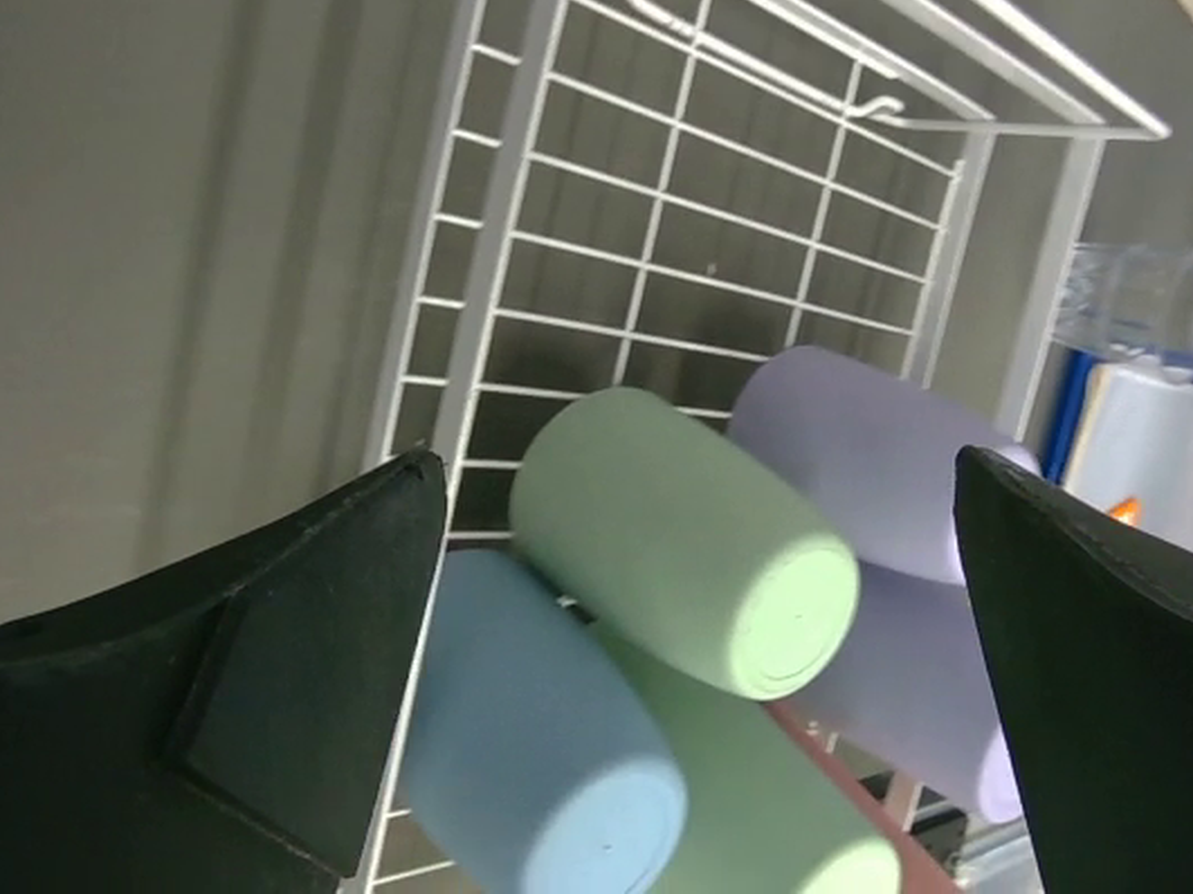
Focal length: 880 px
Operator: If a level laser beam moves downward across the image from its top, which of the mint cup at [679, 535] or the blue cup at [533, 737] does it cross first?
Robot: the mint cup
Operator: Scrolling through this picture from its upper end, which of the mint cup at [679, 535] or the blue cup at [533, 737] do you come across first?
Robot: the mint cup
